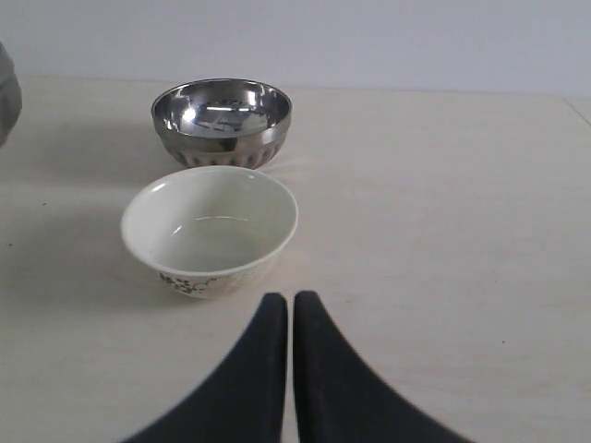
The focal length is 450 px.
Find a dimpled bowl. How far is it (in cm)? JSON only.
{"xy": [222, 119], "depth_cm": 49.1}
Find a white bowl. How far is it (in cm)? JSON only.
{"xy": [210, 227], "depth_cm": 39.3}
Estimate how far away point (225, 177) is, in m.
0.39
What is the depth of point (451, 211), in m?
0.44
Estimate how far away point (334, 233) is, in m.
0.41
